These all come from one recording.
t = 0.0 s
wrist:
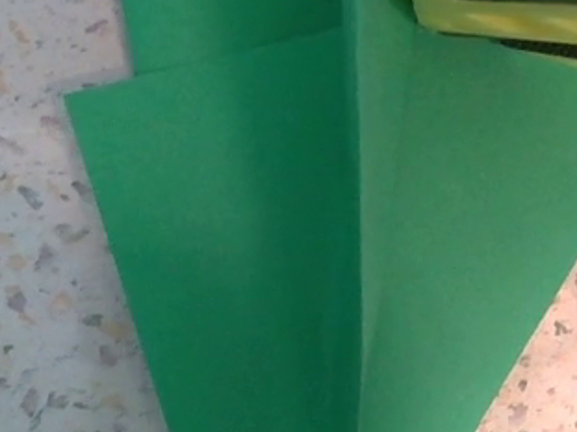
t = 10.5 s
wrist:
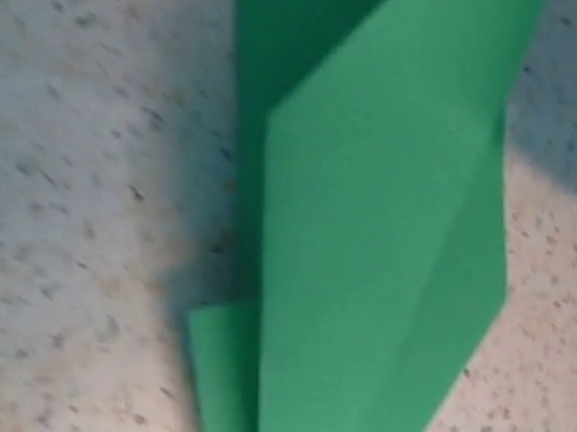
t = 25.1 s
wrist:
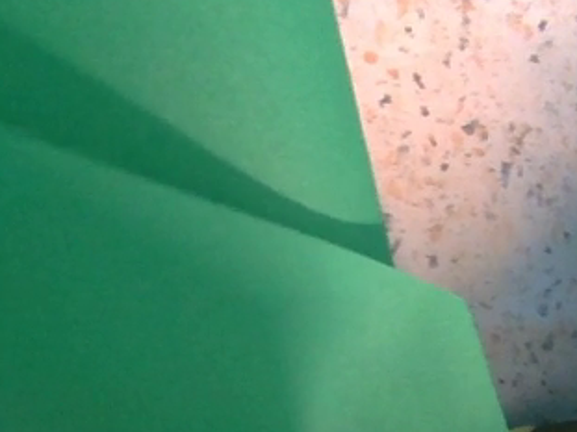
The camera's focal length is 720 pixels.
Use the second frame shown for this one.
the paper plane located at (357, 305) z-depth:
15 centimeters
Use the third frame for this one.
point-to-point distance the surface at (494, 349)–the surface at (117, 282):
8 centimeters
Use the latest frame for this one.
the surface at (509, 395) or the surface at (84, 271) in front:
the surface at (84, 271)
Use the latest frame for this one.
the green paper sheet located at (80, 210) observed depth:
7 centimeters
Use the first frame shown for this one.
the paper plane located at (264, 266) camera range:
10 centimeters
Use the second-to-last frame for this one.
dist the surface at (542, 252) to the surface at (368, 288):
10 centimeters
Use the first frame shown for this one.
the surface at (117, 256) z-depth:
10 centimeters
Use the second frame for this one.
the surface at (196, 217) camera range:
15 centimeters
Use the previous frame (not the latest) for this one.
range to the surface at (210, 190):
16 centimeters
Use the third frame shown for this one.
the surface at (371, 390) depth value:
9 centimeters
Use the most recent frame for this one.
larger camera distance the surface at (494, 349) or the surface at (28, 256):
the surface at (494, 349)
